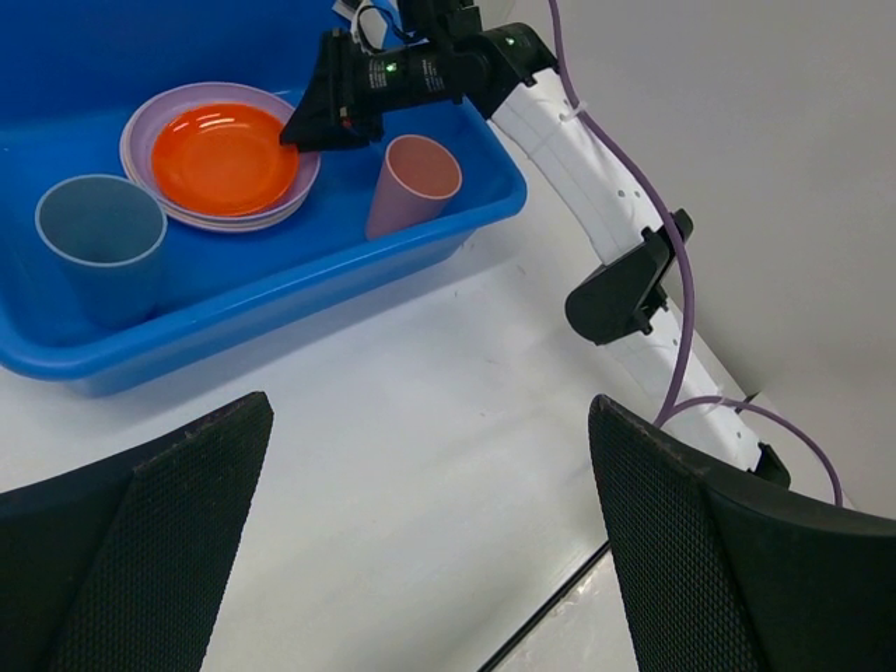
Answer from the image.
camera to the blue cup at pixel (104, 224) distance pls
[1] 86.9 cm
[2] 46.0 cm
Answer:
2
Camera view: the blue cup at pixel (104, 224) left or right of the gripper?
[1] left
[2] right
Answer:
1
